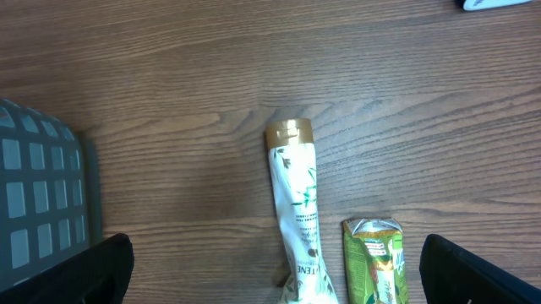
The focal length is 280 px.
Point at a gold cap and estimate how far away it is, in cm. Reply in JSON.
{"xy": [288, 132], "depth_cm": 27.2}
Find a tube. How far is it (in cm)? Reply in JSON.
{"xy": [308, 288], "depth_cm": 25.1}
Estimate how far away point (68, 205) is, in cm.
25.7
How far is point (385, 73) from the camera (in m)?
0.31
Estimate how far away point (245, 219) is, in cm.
31.2
